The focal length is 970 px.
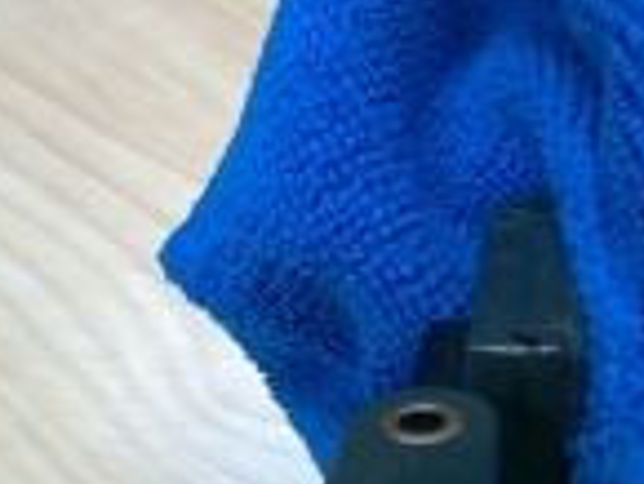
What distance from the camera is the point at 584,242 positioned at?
87mm

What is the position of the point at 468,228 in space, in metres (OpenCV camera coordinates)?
(0.016, -0.001, 0.105)

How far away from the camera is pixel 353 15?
4.41 inches

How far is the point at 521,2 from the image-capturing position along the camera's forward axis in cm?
10.1

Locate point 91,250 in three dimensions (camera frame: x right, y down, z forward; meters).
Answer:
(-0.052, 0.002, 0.247)

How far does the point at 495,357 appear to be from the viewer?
74mm

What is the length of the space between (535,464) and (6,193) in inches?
8.47

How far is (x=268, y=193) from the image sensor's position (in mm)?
111

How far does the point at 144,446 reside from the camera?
209mm

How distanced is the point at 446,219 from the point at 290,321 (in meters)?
0.023

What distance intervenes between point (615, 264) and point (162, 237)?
0.172 m

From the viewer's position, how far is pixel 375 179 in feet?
0.354

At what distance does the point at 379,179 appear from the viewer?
108 mm

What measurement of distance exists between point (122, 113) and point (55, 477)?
4.15 inches

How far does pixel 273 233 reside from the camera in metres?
0.110

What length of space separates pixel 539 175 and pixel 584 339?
0.026 metres

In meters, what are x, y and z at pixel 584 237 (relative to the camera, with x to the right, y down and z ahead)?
(0.024, 0.000, 0.088)

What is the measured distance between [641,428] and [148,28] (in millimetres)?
249
